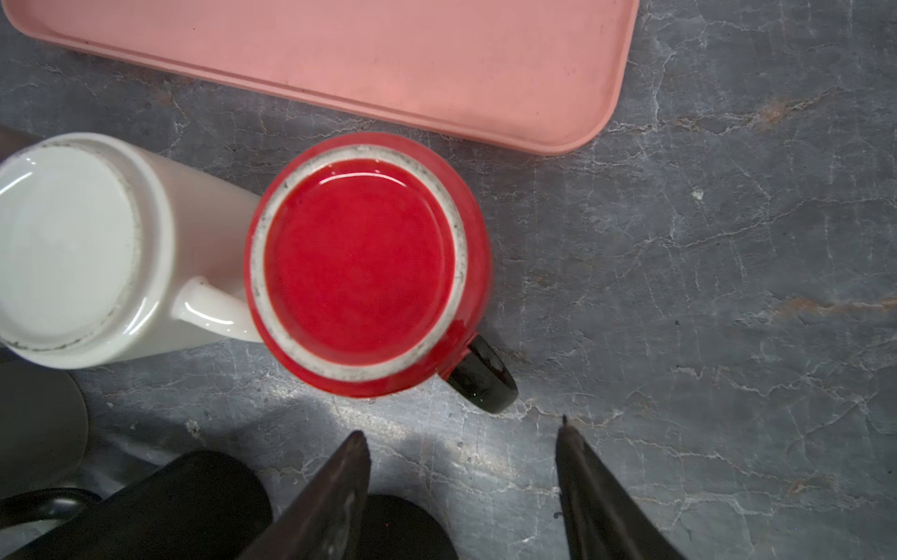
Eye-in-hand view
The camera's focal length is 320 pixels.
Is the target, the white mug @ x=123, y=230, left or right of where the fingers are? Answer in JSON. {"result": "left"}
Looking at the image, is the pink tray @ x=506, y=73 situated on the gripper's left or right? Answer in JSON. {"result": "right"}
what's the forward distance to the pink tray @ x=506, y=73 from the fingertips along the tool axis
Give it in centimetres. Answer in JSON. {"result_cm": 14.9}
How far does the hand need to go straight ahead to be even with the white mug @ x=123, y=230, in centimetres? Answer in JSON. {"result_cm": 4.6}
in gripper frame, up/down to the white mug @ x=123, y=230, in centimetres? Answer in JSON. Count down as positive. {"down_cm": -4.9}
